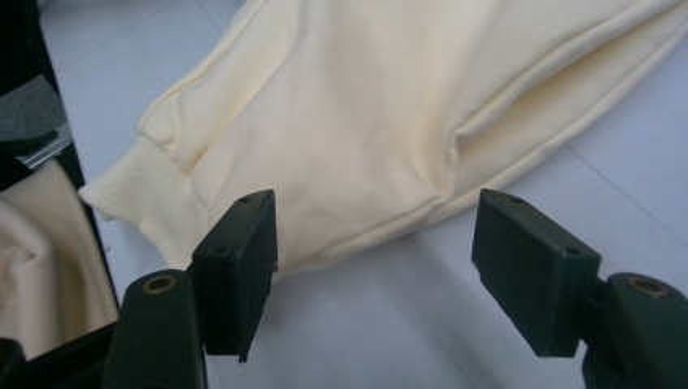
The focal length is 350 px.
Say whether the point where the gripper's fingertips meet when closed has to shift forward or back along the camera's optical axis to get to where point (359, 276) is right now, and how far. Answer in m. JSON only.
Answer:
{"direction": "forward", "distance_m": 0.035}

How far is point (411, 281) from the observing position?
142 mm

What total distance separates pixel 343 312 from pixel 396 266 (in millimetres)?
29

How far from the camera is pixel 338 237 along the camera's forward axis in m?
0.14

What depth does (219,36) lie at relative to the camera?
8.76 inches

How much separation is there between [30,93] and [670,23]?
1659mm

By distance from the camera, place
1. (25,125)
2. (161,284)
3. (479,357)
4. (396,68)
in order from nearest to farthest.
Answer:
(161,284), (479,357), (396,68), (25,125)

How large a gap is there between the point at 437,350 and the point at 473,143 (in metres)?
0.08

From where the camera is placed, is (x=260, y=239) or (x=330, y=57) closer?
(x=260, y=239)

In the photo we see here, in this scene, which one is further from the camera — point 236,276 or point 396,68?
point 396,68

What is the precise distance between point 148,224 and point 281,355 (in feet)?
0.27

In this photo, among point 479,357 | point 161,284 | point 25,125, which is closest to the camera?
point 161,284

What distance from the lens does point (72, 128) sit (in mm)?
214

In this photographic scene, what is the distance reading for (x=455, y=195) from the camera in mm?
142

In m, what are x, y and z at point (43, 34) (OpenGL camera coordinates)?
(-0.237, 0.127, -0.277)

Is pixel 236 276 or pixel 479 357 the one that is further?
pixel 479 357

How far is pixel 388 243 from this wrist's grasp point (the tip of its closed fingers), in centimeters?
4.1

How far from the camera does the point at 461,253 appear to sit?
142 millimetres

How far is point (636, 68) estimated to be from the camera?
0.483 feet

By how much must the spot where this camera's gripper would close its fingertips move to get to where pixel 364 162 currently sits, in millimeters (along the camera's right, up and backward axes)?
(-1, 21, -25)

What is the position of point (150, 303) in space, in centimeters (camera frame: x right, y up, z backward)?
(-3.3, -1.8, -5.9)

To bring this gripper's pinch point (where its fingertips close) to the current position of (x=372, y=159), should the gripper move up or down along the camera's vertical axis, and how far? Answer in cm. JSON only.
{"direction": "up", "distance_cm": 2.2}

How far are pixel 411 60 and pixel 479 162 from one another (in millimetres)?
51

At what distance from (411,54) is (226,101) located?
8.5cm

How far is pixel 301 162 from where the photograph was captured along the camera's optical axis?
0.416 feet

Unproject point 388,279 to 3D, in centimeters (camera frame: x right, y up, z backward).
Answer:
(1.9, -3.5, -14.4)

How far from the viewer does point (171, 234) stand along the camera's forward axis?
152 millimetres
